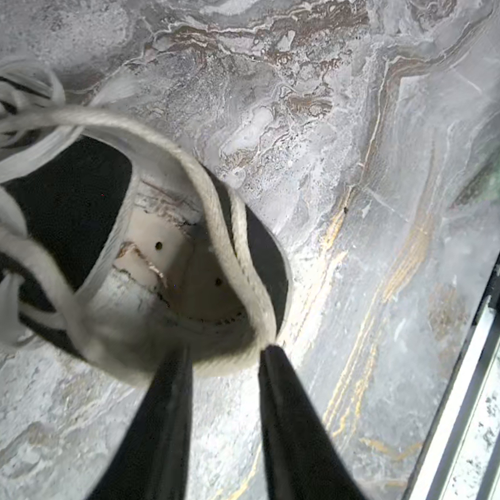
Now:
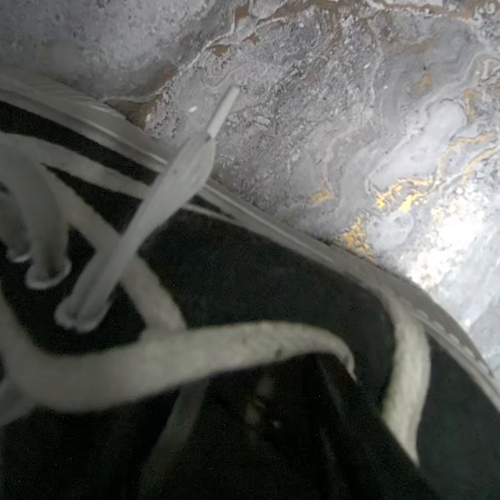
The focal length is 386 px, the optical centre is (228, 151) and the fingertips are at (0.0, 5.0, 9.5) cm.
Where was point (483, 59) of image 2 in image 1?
[281, 86]
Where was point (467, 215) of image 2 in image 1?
[274, 171]
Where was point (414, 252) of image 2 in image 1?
[246, 192]
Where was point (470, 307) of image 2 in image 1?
[276, 224]
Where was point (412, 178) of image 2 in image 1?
[244, 149]
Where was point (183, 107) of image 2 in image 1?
[107, 99]
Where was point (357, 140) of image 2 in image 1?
[214, 126]
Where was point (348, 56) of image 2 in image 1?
[210, 77]
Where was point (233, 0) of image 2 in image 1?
[143, 38]
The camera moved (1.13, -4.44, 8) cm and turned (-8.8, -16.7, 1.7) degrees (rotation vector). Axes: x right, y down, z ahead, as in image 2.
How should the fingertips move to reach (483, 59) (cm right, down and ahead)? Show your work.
In image 1: (281, 86)
Lens distortion: small
With the camera's turn undone = (281, 86) rotated by (8.8, 16.7, -1.7) degrees = (406, 10)
Parallax in x = 406 - 483 = -77 px
Pixels from centre = 406 - 228 = 178 px
Depth = (focal length · move right - pixels from centre · move ahead) / parallax = (386 · 1.13 - 178 · 8) / (-77) = (436.18 - 1424) / (-77) = -987.82 / (-77) = 12.8 cm
Right of the camera ≈ 8.5 cm
Down from the camera ≈ -2.8 cm
From the fingertips = (right, down, depth) - fingertips = (8.5, -2.8, 12.8) - (0.0, 5.0, 9.5) = (8.5, -7.8, 3.3) cm
Would the fingertips close on that exact spot? no
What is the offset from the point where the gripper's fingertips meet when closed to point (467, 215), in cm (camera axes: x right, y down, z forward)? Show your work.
In image 1: (274, 171)
Lens distortion: small
With the camera's turn undone = (274, 171) rotated by (8.8, 16.7, -1.7) degrees = (396, 107)
Parallax in y = 107 - 215 = -108 px
Pixels from centre = 107 - 151 = -44 px
Depth = (focal length · move down - pixels from centre · move ahead) / parallax = (386 · (-4.44) - (-44) · 8) / (-108) = (-1713.84 - (-352)) / (-108) = -1361.84 / (-108) = 12.6 cm
Right of the camera = (x - centre x) · depth / focal length = (467 - 228) · 12.6 / 386 = 7.8 cm
Down from the camera = (y - centre y) · depth / focal length = (215 - 151) · 12.6 / 386 = 2.1 cm
From the fingertips = (right, down, depth) - fingertips = (7.8, 2.1, 12.6) - (0.0, 5.0, 9.5) = (7.8, -2.9, 3.1) cm
Would the fingertips close on that exact spot? no
